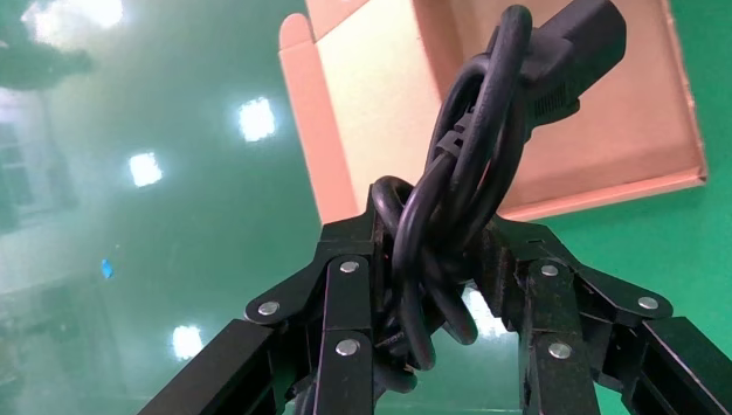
Of the surface at (x=243, y=87) and the surface at (x=606, y=264), which one is farther from the camera? Answer: the surface at (x=243, y=87)
What depth does the camera see the surface at (x=586, y=278) at, in mm? Roughly is fine. Answer: 119 mm
How much distance separates the camera from the box at (x=627, y=112), in mm? Roughly is fine. Answer: 373 mm
Who is nearer to the camera, the surface at (x=350, y=263) or the surface at (x=271, y=228)? Answer: the surface at (x=350, y=263)
the surface at (x=642, y=16) further from lens than the surface at (x=260, y=277)
Write 1 for yes and 0 for no. Answer: 0
What is the direct line distance between the box at (x=627, y=112) and the surface at (x=271, y=228), in mm? Roughly is fine. Answer: 418 mm
